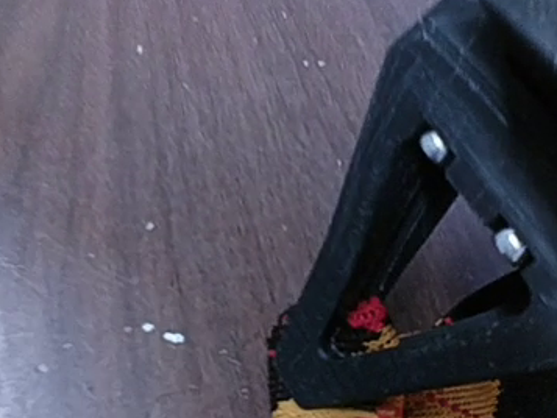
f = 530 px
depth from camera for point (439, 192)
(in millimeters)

Close to 108mm.

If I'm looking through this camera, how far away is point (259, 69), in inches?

Roughly 7.1in.

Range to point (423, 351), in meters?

That's 0.088m.

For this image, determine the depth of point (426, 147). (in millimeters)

Roughly 87mm from the viewpoint.

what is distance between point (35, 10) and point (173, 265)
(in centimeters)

It's about 12.0cm.

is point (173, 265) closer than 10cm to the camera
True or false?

false

